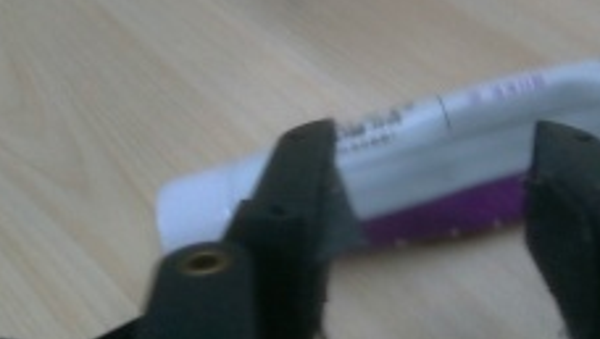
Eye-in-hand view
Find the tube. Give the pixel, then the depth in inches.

(585, 103), 5.3 inches

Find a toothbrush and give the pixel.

No toothbrush in view, so I can't say.

